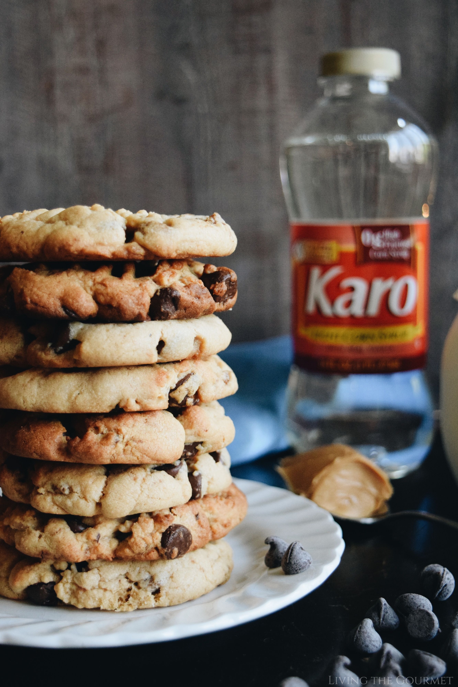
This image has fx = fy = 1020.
how far is the pale baked cookie located at [111, 343] from the red bottle label located at [359, 296] in real life
Use inches.
6.8 in or so.
Camera-to-blue cloth napkin located at [258, 396] range in inches?
It's roughly 20.3 in from the lens.
Hey, how wide's the red bottle label located at [359, 296] in inches?
I'd estimate 2.7 in.
What's the distance between the dollop of peanut butter located at [338, 481] and the blue cloth napkin located at [258, 396] in inches?
approx 3.8 in
